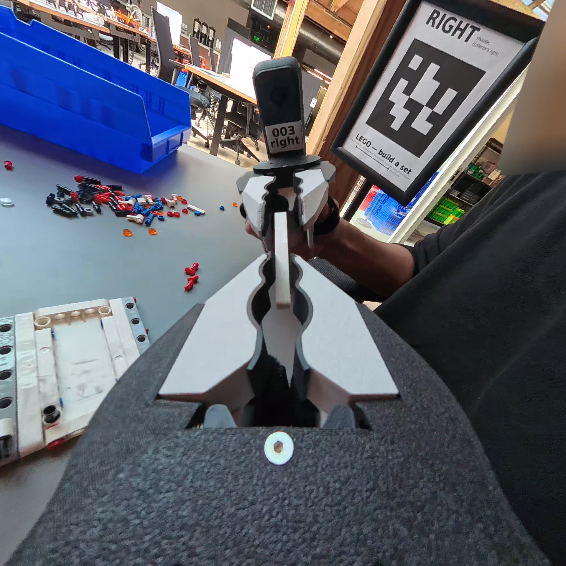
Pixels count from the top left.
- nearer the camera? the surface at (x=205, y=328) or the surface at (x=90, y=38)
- the surface at (x=205, y=328)
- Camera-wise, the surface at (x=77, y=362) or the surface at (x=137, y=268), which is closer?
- the surface at (x=77, y=362)
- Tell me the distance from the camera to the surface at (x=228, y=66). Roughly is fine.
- about 440 cm
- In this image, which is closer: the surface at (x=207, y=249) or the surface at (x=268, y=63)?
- the surface at (x=268, y=63)
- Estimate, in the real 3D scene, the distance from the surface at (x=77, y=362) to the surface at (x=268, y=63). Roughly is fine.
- about 28 cm
